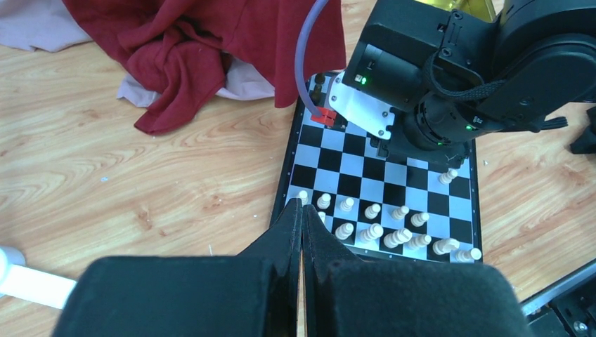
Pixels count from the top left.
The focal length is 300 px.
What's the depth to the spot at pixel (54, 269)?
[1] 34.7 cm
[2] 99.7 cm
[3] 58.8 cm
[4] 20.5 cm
[1]
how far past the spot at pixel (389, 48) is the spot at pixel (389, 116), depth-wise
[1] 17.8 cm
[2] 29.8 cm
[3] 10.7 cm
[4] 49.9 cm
[3]
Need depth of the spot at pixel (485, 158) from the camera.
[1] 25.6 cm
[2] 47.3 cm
[2]
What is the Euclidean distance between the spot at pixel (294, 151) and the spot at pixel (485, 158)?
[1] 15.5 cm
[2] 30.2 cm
[2]
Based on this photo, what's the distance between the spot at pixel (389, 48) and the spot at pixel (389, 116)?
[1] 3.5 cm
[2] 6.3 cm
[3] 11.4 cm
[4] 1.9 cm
[3]
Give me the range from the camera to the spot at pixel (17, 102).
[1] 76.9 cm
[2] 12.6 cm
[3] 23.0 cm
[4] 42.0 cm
[4]
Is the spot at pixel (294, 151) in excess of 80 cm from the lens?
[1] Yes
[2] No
[2]
